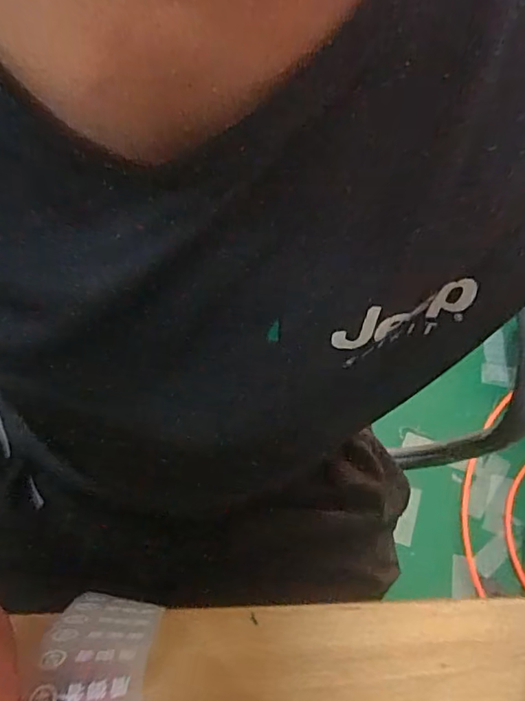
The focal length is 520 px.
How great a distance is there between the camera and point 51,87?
161 mm

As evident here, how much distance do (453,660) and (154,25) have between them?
0.880 feet

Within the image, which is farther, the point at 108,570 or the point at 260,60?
the point at 108,570

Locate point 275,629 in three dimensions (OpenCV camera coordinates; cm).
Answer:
(0.7, 13.5, 22.9)

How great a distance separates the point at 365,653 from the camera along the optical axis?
0.23 m

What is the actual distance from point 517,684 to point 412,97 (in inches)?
10.12

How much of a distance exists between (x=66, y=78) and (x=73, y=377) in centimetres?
20.9

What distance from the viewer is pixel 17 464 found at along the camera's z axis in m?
0.42

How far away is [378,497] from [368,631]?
24.0 centimetres

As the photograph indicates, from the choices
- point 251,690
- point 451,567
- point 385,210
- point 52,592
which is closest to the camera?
point 251,690

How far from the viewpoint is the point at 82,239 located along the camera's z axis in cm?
32.7

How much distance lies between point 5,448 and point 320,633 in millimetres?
330

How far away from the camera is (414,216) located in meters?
0.25

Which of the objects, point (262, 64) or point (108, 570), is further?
point (108, 570)

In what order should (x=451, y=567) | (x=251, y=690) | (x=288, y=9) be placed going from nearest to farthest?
(x=288, y=9) < (x=251, y=690) < (x=451, y=567)

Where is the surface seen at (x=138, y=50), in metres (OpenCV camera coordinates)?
(-0.035, -0.076, 0.157)

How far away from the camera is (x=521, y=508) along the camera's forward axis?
1052 mm

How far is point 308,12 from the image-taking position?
0.515ft

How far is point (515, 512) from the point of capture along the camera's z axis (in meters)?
1.05

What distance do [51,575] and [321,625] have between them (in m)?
0.24

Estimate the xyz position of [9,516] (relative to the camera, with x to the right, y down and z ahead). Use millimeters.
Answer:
(-213, 142, 399)

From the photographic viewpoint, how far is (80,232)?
323 mm

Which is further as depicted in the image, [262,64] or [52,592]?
[52,592]
